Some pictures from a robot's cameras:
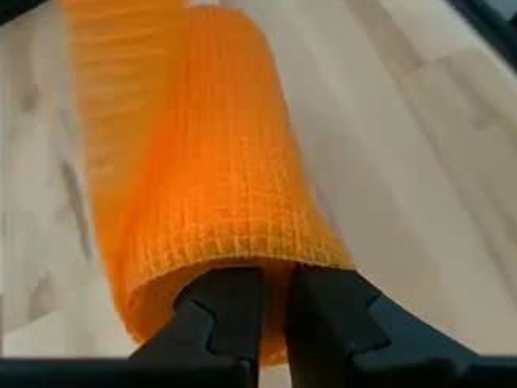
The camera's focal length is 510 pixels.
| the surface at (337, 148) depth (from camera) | 0.33 m. |
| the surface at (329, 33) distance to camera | 0.39 m. |
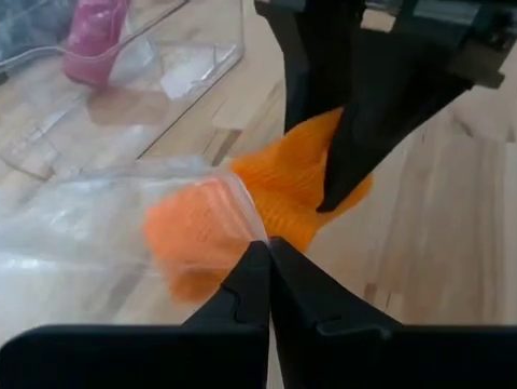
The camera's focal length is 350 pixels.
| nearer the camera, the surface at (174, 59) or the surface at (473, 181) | The surface at (473, 181). |
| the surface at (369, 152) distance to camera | 0.14 m. |
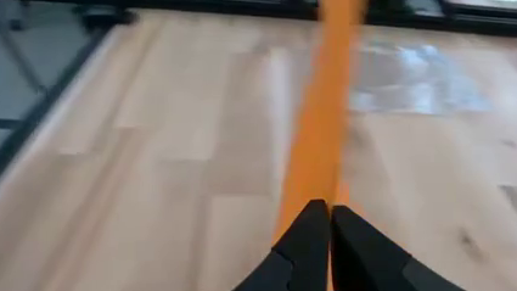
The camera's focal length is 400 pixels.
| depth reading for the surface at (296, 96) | 0.38 m. |
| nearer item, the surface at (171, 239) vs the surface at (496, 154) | The surface at (171, 239). |
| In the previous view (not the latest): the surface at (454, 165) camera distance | 0.23 m. |
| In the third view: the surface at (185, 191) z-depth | 0.27 m. |
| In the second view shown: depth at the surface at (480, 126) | 0.25 m. |
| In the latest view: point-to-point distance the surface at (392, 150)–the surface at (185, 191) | 0.17 m. |
